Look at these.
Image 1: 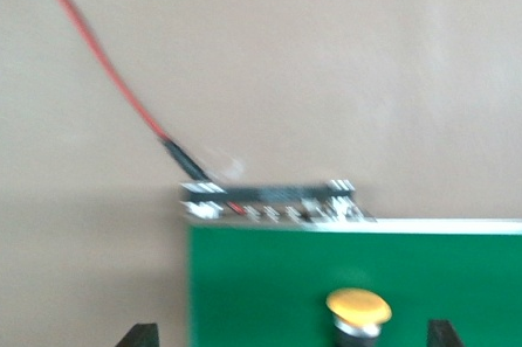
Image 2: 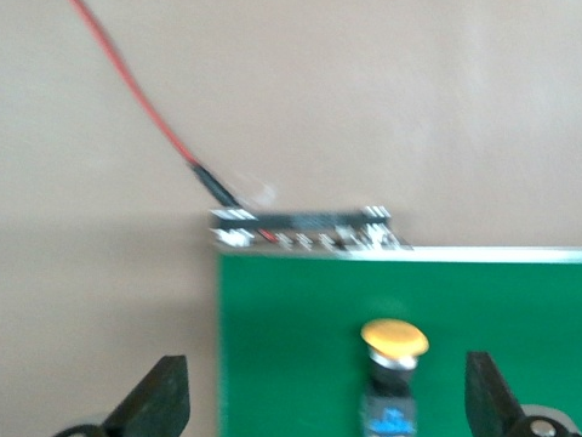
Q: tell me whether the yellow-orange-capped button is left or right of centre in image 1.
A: right
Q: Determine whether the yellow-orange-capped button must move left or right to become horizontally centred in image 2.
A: left
